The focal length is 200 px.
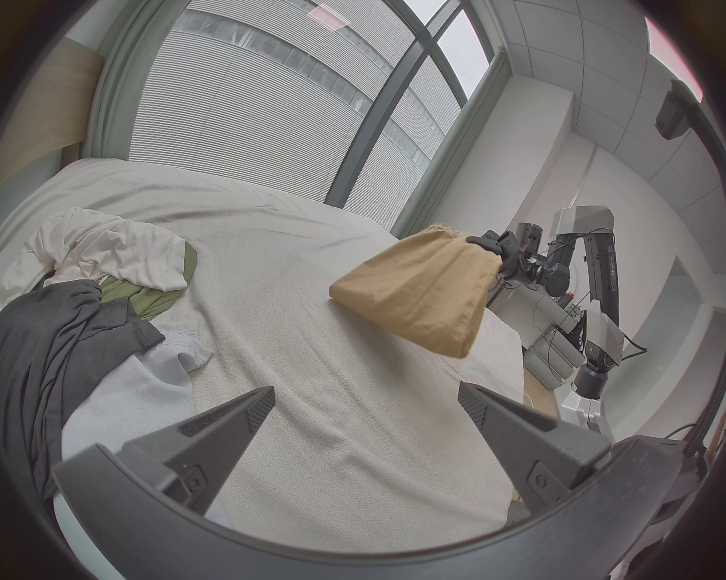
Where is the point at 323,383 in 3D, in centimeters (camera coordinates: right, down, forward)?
(-4.9, 11.8, 23.0)

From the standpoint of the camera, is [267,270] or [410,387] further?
[267,270]

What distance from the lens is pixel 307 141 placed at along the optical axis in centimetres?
103.1

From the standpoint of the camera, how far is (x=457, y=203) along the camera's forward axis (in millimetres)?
1822

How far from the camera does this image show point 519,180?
56.12 inches

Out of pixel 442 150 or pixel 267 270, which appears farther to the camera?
pixel 442 150

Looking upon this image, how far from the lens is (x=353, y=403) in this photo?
0.227 meters

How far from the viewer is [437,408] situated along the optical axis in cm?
27.6

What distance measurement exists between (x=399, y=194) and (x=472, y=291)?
5.727ft

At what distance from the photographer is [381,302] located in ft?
0.968

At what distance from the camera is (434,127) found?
139.5 centimetres

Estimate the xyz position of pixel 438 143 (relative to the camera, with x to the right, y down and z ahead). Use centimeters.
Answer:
(73.1, -141.8, 154.4)

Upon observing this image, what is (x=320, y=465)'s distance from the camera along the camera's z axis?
0.147 metres

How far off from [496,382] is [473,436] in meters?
0.234

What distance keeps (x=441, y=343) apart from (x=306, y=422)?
184 mm

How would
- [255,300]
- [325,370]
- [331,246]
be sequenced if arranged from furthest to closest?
[331,246] > [255,300] > [325,370]

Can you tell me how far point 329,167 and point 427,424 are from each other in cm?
151.5

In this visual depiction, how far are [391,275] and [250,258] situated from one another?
0.898 feet

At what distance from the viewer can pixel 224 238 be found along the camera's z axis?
357mm

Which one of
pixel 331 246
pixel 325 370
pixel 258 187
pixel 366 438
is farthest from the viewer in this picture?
pixel 258 187

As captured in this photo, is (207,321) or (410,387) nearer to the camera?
(207,321)

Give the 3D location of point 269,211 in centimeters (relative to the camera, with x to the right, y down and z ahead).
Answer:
(-31.3, -26.4, 59.3)

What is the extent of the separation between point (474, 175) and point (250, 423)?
2.360 m
